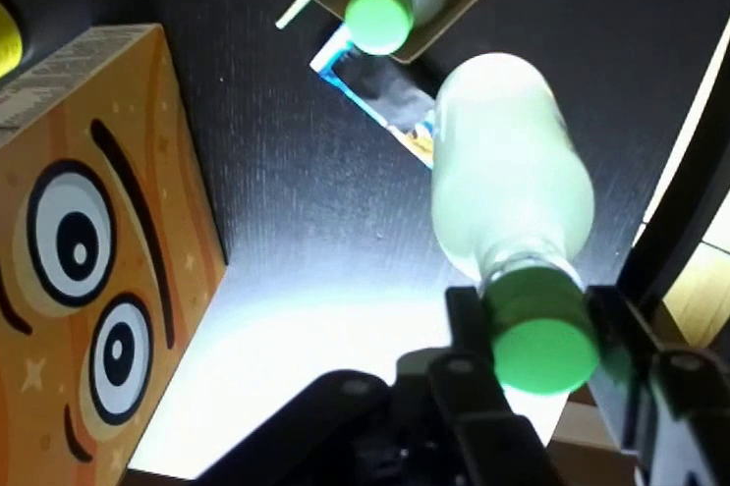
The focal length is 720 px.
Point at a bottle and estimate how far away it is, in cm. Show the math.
Pixel: (512, 186)
Edge pixels: (433, 227), (592, 221)
Apparent size = √((592 − 433)² + (227 − 221)²) = 159 px
Physical size ≈ 4.3 cm
Depth = focal length × physical size ÷ apparent size = 720 × 4.3 ÷ 159 = 19.5 cm
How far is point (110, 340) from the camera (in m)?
0.388
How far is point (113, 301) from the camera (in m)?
0.389
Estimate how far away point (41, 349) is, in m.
0.327
